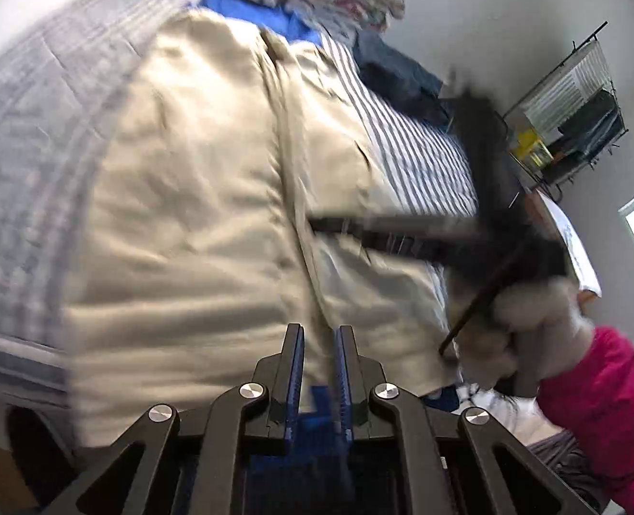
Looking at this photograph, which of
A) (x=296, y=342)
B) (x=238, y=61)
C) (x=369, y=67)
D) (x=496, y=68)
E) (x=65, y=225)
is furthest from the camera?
(x=496, y=68)

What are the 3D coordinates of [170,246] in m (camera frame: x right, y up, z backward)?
(-0.091, 0.007, -0.170)

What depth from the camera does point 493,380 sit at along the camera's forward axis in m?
0.149

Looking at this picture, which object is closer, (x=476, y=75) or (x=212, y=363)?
(x=212, y=363)

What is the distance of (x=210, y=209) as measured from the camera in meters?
0.196

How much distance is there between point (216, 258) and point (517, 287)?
0.173 meters

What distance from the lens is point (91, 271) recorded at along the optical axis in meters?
0.137

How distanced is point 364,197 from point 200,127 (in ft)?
0.566

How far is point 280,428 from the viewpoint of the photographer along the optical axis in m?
0.067

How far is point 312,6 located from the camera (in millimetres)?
894

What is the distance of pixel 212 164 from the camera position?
0.214 metres

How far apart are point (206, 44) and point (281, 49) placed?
105 mm

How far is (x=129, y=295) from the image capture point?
144 millimetres

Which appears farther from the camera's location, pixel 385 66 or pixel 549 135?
pixel 549 135

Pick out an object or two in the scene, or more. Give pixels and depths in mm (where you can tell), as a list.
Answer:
- wire rack [572, 99]
- pink sleeve [629, 416]
- dark navy garment [399, 76]: 551 mm

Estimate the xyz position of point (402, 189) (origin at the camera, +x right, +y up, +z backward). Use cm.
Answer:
(11.8, 9.4, -39.3)

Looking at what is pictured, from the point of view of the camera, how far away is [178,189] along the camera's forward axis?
18.8 cm

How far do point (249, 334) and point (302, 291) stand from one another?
0.050 metres
